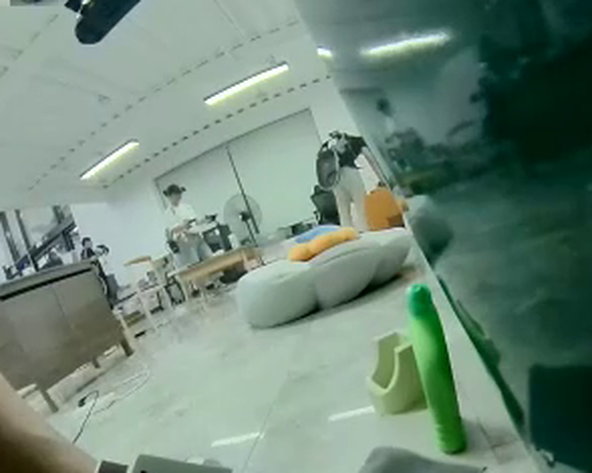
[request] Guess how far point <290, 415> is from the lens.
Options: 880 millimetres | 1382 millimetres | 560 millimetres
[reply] 560 millimetres
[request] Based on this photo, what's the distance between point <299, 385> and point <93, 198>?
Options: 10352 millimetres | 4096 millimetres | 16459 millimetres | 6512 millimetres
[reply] 6512 millimetres
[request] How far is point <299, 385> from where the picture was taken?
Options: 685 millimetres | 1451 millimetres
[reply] 685 millimetres
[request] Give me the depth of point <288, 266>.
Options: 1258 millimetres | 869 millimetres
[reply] 1258 millimetres
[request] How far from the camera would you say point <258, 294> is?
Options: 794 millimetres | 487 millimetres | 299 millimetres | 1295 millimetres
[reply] 1295 millimetres
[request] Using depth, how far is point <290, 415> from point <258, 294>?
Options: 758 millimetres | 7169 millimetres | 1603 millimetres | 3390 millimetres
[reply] 758 millimetres
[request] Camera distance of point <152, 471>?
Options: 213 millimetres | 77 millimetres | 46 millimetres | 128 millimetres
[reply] 128 millimetres
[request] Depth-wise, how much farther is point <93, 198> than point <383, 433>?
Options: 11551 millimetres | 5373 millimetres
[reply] 5373 millimetres
